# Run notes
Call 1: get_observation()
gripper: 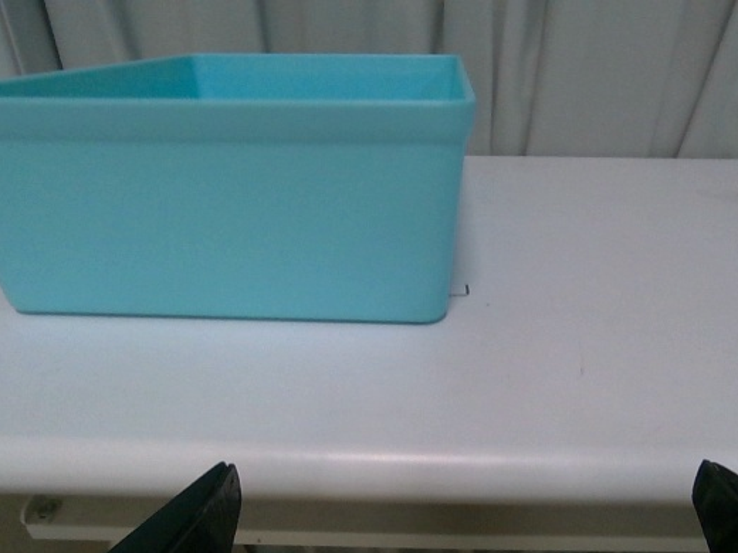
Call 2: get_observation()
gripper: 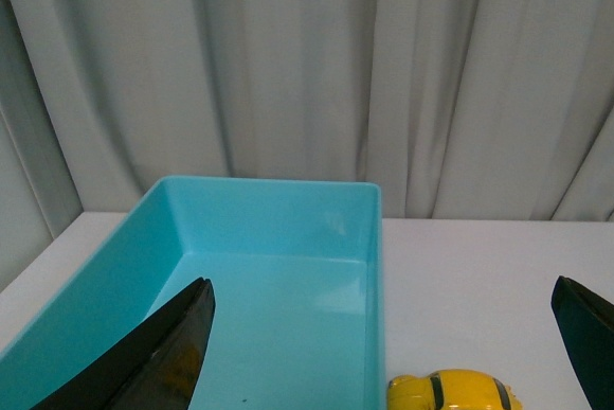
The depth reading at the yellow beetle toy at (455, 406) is twenty-nine centimetres.
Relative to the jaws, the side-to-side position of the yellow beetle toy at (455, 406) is seven centimetres right.
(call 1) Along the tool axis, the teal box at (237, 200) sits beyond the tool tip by nineteen centimetres.
